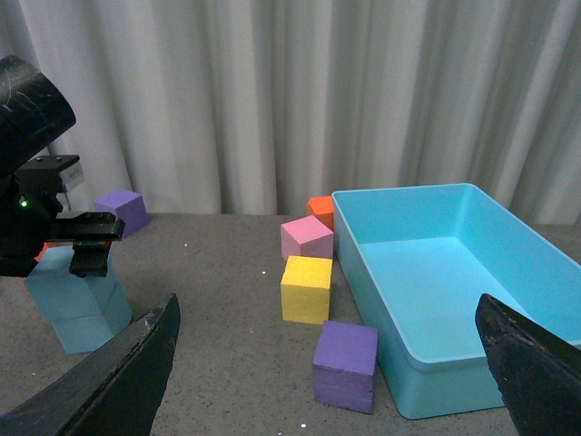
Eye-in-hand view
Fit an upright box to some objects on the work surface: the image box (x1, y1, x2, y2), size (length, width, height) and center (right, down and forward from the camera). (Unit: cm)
1. purple cube: [312, 321, 379, 414]; [5.8, 5.7, 6.2]; [5.7, 15.4, 36.6] cm

